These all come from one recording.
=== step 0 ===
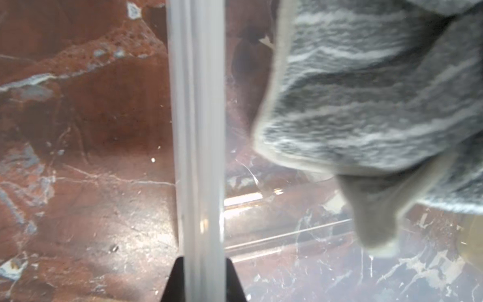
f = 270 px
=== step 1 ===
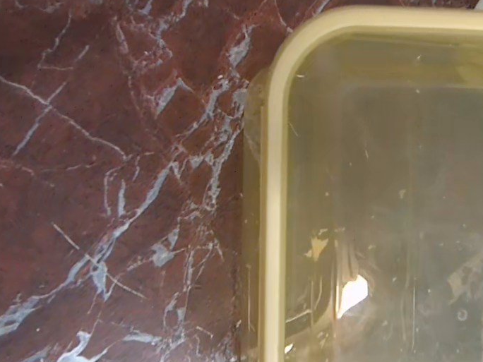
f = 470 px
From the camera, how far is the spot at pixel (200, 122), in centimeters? 19.9 centimetres
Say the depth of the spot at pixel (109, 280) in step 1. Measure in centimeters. 19.7 centimetres
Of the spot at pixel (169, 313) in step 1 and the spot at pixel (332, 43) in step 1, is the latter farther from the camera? No
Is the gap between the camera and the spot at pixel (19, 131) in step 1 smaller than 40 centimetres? Yes
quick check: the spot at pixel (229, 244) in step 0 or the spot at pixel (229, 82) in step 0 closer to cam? The spot at pixel (229, 82) in step 0
